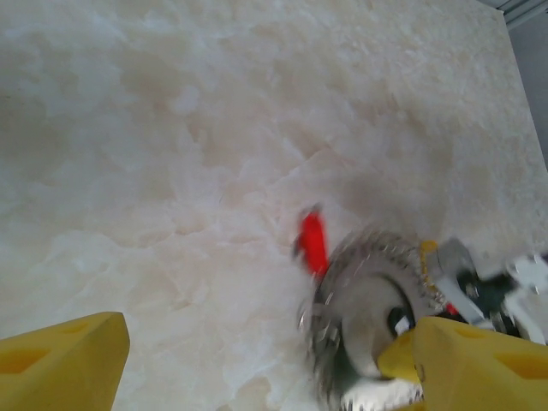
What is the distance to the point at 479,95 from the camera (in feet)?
1.539

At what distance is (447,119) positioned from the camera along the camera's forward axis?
40.9 centimetres

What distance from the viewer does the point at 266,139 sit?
261mm

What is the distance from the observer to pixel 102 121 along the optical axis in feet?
0.657

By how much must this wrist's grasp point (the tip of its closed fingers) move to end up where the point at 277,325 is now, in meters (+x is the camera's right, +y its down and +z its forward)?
(0.006, 0.048, 0.141)

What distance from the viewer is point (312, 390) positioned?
0.238 meters

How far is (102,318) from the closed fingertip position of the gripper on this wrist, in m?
0.044

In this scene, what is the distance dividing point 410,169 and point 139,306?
0.290 metres

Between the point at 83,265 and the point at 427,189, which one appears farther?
the point at 427,189

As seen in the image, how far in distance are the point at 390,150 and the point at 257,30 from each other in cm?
17.0

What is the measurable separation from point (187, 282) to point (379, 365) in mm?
173

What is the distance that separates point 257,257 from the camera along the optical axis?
237 millimetres

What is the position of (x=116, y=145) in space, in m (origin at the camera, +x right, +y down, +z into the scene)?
(-0.092, -0.038, 0.202)

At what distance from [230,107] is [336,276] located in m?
0.155

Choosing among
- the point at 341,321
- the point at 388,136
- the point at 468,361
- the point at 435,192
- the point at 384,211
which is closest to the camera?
the point at 468,361

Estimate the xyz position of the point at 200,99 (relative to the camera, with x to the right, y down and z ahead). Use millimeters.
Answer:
(-48, -77, 237)

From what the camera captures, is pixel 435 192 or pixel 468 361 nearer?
pixel 468 361

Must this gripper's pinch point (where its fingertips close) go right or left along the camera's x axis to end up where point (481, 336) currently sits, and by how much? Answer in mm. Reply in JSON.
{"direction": "right", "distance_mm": 48}

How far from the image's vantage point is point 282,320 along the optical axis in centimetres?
23.7

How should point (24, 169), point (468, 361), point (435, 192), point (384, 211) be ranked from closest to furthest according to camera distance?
point (468, 361)
point (24, 169)
point (384, 211)
point (435, 192)

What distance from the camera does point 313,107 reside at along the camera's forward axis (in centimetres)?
29.4

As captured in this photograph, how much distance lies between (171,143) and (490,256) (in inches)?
15.26

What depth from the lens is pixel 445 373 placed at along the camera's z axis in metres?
0.078

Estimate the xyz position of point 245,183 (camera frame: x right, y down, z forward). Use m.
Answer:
(-0.017, -0.018, 0.243)

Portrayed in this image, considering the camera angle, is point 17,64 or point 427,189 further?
point 427,189

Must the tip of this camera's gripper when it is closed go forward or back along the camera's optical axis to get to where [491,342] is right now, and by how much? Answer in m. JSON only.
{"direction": "back", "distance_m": 0.021}

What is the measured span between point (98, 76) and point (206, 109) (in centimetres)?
7.0
